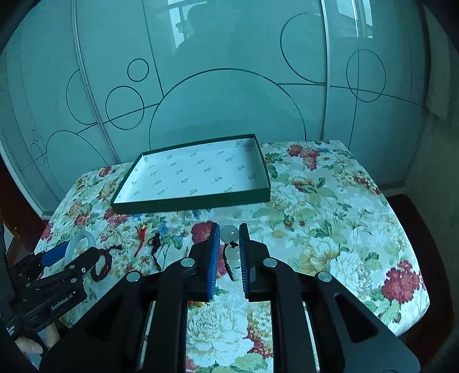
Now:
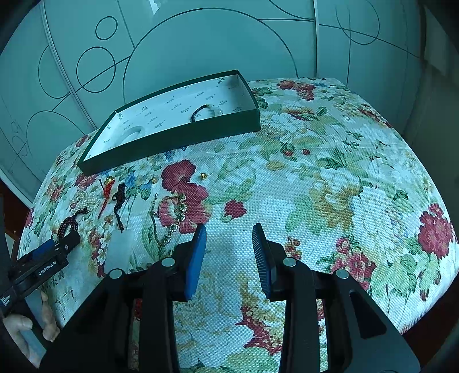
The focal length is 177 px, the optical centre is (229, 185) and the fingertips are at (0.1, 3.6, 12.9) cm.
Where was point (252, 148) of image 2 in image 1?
[262, 218]
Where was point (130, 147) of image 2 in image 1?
[163, 202]
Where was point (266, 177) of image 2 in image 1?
[270, 243]
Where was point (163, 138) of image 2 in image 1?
[191, 200]
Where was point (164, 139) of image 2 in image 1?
[191, 201]
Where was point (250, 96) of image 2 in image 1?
[263, 165]
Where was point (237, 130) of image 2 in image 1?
[251, 200]
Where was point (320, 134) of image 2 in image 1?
[315, 207]
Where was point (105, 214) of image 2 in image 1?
[141, 254]
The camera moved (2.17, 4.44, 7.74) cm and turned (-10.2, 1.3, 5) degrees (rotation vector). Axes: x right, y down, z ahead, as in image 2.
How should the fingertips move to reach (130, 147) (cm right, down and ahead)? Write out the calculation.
In image 1: (163, 202)
Lens distortion: too large to triangulate
Depth by eye ≈ 23.1 cm
Right of the camera ≈ -14.8 cm
Down from the camera ≈ -5.6 cm
Offset = (right, down, depth) - fingertips = (-14.8, -5.6, 23.1) - (0.1, 3.6, 12.9) = (-14.9, -9.2, 10.2) cm
Between the fingers? no
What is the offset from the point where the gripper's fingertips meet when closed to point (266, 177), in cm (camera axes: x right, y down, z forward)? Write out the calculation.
In image 1: (270, 243)
Lens distortion: too large to triangulate
Depth by eye ≈ 18.7 cm
Right of the camera = (x - centre x) · depth / focal length = (266 - 229) · 18.7 / 177 = 3.9 cm
Down from the camera = (y - centre y) · depth / focal length = (177 - 185) · 18.7 / 177 = -0.8 cm
Offset = (right, down, depth) - fingertips = (3.9, -0.8, 18.7) - (0.1, 3.6, 12.9) = (3.8, -4.4, 5.8) cm
Between the fingers? no
